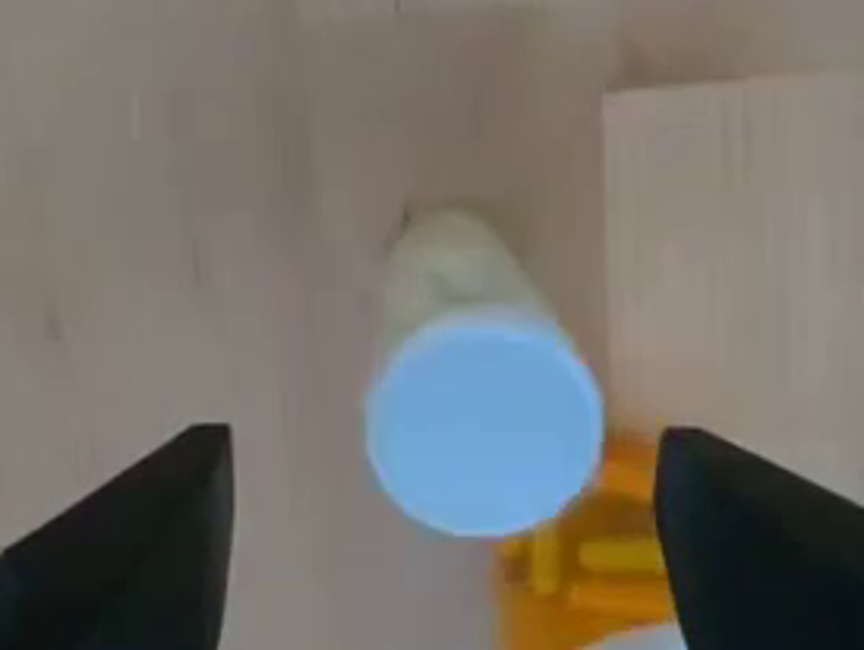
1. What's the white cap at (484, 395)'s width? In m, please. Format: JSON
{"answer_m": 0.026}
2. What's the distance to the white cap at (484, 395) from the camera position? In m, please. Format: JSON
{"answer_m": 0.111}
